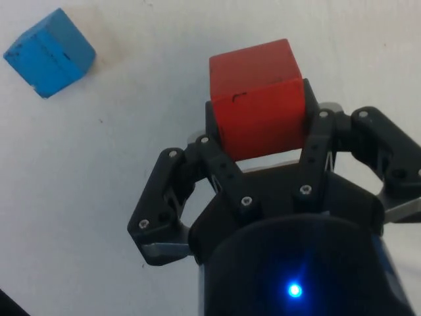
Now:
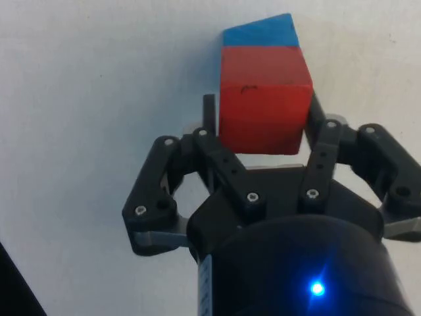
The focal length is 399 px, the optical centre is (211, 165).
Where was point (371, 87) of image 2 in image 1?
[158, 48]
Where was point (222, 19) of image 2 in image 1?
[15, 27]
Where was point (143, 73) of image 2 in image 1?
out of view
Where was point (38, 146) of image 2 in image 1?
out of view
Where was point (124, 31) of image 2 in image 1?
out of view
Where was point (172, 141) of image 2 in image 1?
moved
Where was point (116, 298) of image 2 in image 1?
[73, 284]
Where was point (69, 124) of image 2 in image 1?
out of view
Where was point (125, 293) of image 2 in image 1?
[78, 278]
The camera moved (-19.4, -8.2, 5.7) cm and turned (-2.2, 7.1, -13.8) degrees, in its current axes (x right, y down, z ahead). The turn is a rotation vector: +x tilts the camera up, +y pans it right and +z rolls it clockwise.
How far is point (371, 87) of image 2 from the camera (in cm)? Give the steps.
Same point in image 1: (158, 48)
Lens distortion: small
Corrected for the turn = (158, 48) rotated by (2.2, -7.1, 13.8) degrees = (139, 13)
Parallax in x = 139 - 371 = -232 px
Pixels from centre = 139 - 211 = -72 px
Depth = (focal length * move right - pixels from centre * move ahead) / parallax = (399 * (-19.4) - (-72) * 5.7) / (-232) = (-7740.6 - (-410.4)) / (-232) = -7330.2 / (-232) = 31.6 cm
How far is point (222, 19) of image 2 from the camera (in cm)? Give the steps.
Same point in image 1: (15, 27)
Lens distortion: small
Corrected for the turn = (15, 27) rotated by (2.2, -7.1, 13.8) degrees = (-9, -53)
Parallax in x = -9 - 222 = -231 px
Pixels from centre = -9 - 211 = -220 px
Depth = (focal length * move right - pixels from centre * move ahead) / parallax = (399 * (-19.4) - (-220) * 5.7) / (-231) = (-7740.6 - (-1254)) / (-231) = -6486.6 / (-231) = 28.1 cm
